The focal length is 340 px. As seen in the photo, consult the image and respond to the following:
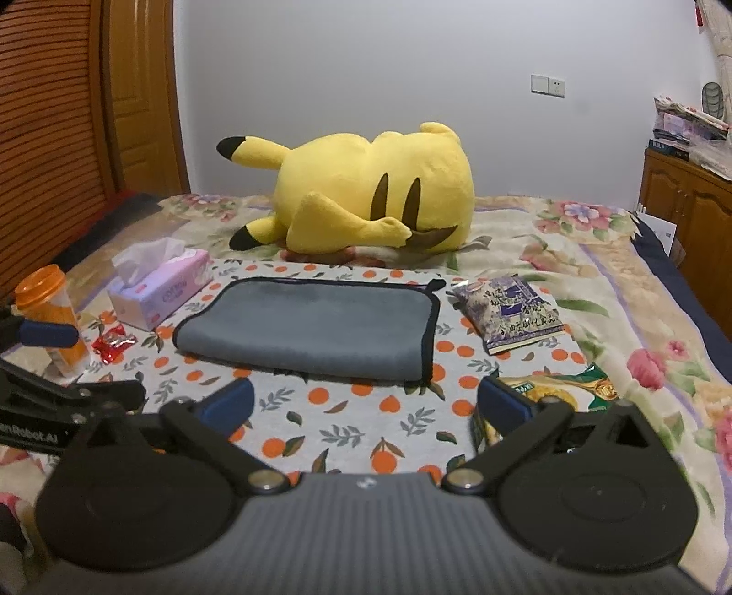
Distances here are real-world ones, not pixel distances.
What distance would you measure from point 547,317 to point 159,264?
552mm

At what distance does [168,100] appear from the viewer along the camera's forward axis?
1.442m

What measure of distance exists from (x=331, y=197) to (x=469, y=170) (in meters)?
0.254

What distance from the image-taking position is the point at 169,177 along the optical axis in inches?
63.98

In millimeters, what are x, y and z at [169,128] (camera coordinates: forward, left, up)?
(1520, 1147, 993)

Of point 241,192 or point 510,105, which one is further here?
point 241,192

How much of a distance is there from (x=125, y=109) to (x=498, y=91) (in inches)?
72.47

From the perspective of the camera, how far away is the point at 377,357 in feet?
1.088

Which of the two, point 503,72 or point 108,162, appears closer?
point 108,162

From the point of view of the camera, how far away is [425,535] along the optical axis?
0.137 ft

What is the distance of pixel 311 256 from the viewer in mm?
627

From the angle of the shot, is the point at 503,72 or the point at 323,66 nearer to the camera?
the point at 503,72

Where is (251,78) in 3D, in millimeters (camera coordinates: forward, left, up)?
(1443, 618, 1178)

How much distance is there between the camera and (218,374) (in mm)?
341

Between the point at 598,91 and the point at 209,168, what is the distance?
7.160 ft

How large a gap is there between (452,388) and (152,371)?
0.343 meters

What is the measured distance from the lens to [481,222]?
2.456ft

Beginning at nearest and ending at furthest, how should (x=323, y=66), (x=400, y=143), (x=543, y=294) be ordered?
(x=543, y=294)
(x=400, y=143)
(x=323, y=66)

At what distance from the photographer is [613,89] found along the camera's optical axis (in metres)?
1.086

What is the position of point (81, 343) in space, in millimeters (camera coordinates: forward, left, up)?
(328, 382, -58)

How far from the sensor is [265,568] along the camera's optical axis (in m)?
0.034

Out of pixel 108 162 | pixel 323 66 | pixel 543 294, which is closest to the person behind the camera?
pixel 543 294

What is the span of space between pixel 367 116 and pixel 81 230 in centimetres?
132.7
